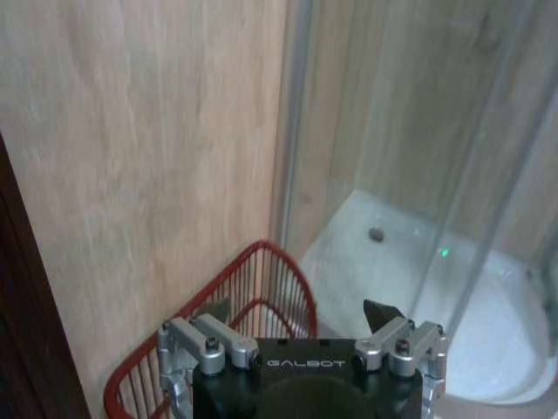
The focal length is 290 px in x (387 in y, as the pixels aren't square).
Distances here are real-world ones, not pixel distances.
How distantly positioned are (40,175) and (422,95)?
0.562 meters

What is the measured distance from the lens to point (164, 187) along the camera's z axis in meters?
0.425

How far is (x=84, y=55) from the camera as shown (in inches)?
11.35

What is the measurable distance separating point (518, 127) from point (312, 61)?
0.376 metres

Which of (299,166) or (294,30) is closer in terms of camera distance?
(294,30)

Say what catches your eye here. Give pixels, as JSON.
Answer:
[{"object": "small reddish wire basket", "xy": [279, 283]}]

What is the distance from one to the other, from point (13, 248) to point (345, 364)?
321 millimetres

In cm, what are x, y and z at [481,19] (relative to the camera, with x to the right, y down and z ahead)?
(31.1, -22.6, 44.0)

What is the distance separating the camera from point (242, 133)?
554mm

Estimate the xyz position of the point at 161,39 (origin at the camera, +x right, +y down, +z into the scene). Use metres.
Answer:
(-0.153, -0.163, 0.355)

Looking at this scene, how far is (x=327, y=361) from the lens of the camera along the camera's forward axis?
124 millimetres

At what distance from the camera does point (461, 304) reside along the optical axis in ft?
1.987

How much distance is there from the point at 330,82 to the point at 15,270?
1.756ft

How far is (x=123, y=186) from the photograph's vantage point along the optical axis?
1.203 ft

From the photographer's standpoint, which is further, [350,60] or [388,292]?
[388,292]

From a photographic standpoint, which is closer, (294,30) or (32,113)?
(32,113)

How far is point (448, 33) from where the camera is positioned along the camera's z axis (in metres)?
0.466

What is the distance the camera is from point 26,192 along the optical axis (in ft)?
0.916
